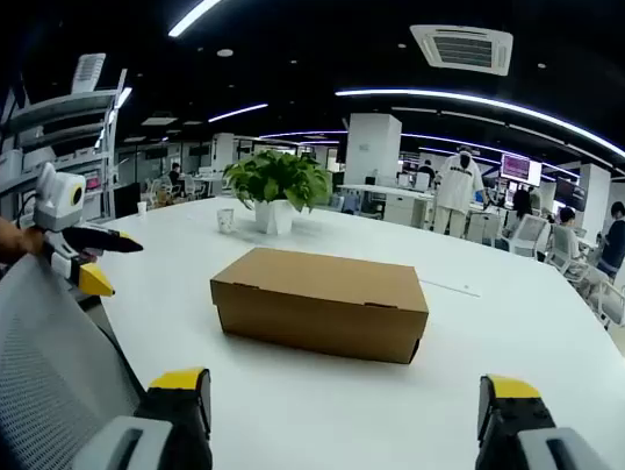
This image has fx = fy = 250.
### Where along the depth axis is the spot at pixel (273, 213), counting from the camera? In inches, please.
33.7 inches

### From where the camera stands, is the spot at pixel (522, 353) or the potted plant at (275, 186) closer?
The spot at pixel (522, 353)

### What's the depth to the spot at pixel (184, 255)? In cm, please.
66.4 centimetres

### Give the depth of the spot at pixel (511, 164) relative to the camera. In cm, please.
236.1 centimetres

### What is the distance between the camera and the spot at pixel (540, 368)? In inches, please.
8.5 inches

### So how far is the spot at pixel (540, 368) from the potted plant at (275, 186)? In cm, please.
80.7 centimetres

